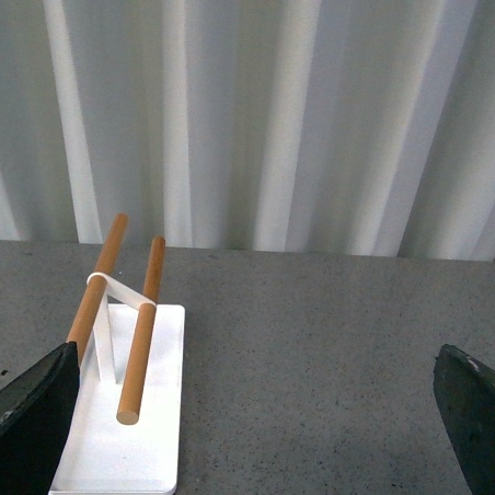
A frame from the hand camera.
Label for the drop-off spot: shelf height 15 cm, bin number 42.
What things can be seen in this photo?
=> A white stand holding two brown rods, a dark grey surface, a pale curtain and two black gripper fingers.
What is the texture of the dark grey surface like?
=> It looks slightly rough, with small specks and faint marks.
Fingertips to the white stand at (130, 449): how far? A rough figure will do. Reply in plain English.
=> Straight-line range from the fingertips to the white stand at (130, 449): 32 cm.
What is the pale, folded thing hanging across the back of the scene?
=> A curtain
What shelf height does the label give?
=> The label gives a shelf height of 15 cm.
